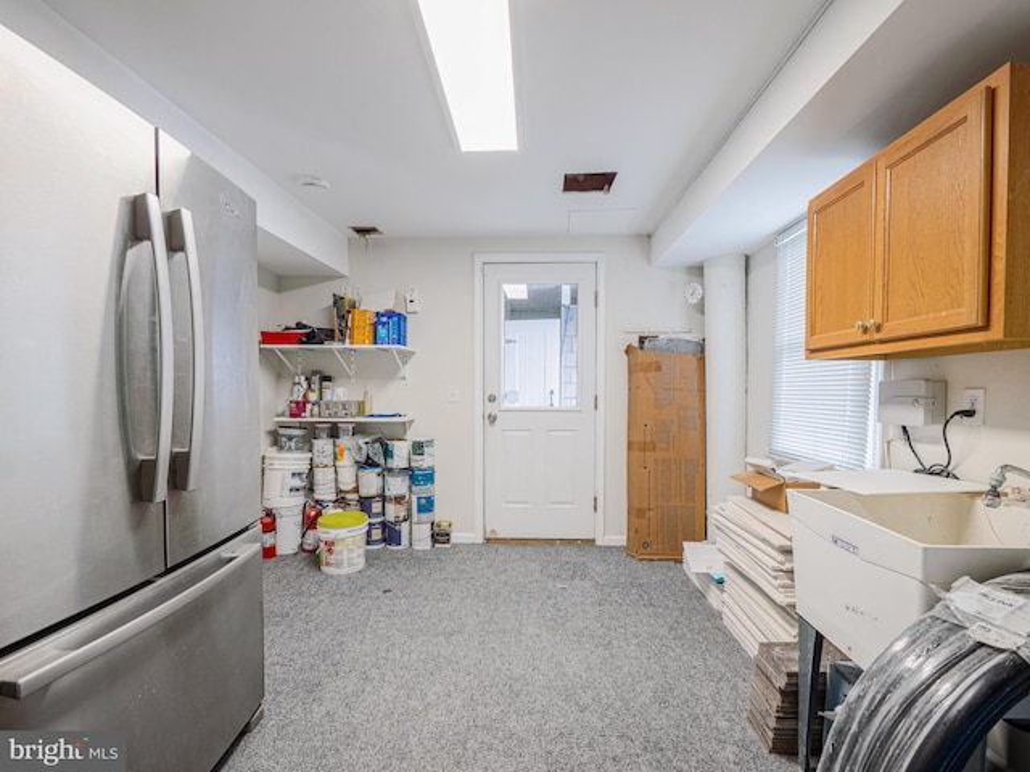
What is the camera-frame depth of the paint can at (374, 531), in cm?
327.1
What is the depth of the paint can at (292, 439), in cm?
329.5
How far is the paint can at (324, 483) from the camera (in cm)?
322.1
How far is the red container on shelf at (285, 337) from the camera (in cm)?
320.1
